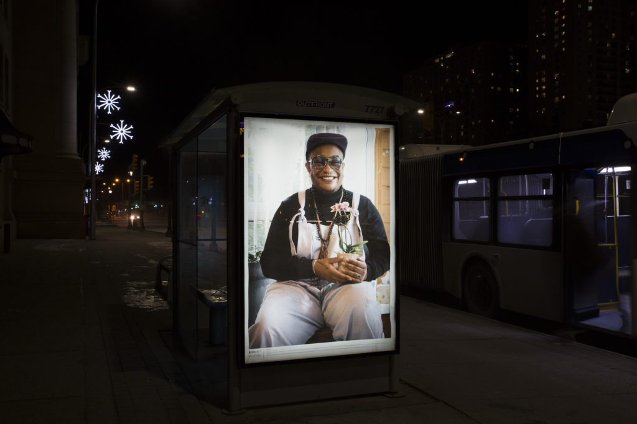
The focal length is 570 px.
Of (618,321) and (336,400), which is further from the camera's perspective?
(618,321)

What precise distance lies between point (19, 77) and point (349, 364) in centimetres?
3024

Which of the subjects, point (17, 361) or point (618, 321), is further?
point (618, 321)

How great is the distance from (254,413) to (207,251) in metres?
2.50

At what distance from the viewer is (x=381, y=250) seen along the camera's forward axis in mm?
4938

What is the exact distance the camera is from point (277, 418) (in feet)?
14.8

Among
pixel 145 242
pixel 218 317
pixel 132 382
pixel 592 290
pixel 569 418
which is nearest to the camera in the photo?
pixel 569 418

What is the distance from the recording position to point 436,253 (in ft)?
35.5

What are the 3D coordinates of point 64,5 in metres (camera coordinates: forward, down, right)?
(30.83, -11.16, -13.72)

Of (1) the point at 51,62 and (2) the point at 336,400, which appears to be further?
(1) the point at 51,62

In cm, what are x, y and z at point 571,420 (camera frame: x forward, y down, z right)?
(459, 168, 203)

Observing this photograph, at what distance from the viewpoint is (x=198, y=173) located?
6262 mm

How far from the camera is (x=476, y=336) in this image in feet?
25.7

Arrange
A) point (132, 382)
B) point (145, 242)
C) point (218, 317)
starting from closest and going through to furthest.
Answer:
point (132, 382)
point (218, 317)
point (145, 242)

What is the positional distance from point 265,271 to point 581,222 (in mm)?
5275

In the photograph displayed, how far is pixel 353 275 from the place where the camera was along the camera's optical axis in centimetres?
483

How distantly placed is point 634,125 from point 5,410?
24.5 feet

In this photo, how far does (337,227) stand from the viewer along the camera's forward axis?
15.7 feet

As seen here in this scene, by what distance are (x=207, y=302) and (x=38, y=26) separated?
29.3 meters

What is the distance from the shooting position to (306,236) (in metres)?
4.71

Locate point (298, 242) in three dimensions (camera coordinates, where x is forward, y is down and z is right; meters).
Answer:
(4.69, 0.25, -0.17)

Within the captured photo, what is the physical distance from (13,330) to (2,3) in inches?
882

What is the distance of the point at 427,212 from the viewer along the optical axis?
36.5 ft
